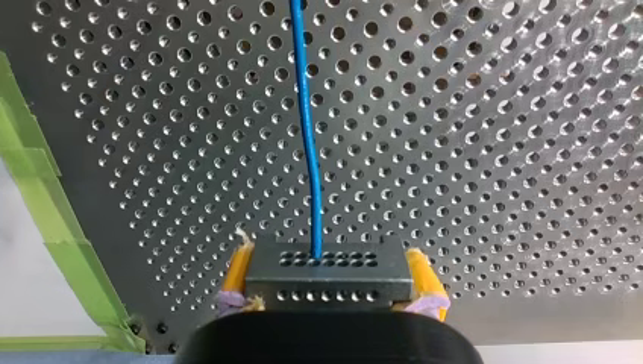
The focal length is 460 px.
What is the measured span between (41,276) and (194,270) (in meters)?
0.153

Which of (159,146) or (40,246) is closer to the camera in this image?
(159,146)

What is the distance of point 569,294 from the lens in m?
0.384

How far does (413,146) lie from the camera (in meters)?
0.320

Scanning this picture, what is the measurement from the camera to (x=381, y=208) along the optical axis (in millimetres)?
350

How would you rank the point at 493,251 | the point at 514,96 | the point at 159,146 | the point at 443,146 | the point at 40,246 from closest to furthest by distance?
the point at 514,96 < the point at 443,146 < the point at 159,146 < the point at 493,251 < the point at 40,246

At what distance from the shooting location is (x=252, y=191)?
0.351 meters

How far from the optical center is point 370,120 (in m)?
0.310

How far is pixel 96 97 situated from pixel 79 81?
14 mm

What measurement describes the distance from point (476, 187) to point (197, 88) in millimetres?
209

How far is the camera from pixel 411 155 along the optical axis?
0.322 metres

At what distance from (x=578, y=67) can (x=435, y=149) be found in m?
0.098

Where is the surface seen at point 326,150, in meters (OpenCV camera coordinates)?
(0.003, -0.032, 0.330)

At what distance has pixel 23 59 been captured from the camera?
1.002 ft

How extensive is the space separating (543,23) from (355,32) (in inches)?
4.29

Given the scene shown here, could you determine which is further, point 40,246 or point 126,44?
point 40,246

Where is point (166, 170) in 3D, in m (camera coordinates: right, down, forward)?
(-0.119, -0.018, 0.347)

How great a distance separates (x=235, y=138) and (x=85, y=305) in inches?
9.91

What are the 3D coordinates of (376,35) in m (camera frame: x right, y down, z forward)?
(0.033, -0.097, 0.278)

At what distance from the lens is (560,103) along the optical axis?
293 mm

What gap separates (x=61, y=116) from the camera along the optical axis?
0.327 m

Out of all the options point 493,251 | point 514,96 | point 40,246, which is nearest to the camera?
point 514,96

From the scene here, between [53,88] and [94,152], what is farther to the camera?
[94,152]
